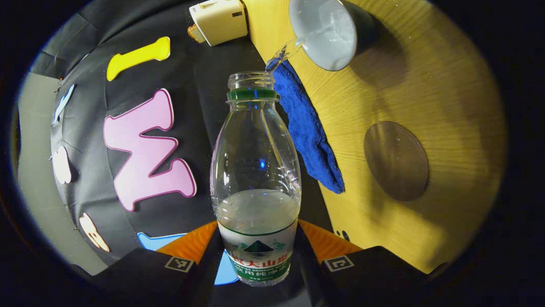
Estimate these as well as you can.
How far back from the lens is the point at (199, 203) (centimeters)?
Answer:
~38.4 centimeters
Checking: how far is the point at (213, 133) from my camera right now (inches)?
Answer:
~16.0 inches
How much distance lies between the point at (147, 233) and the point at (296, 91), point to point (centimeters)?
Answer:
~60.4 centimeters
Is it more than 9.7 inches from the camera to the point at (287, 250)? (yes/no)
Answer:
no
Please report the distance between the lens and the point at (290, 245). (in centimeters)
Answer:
~10.7 centimeters
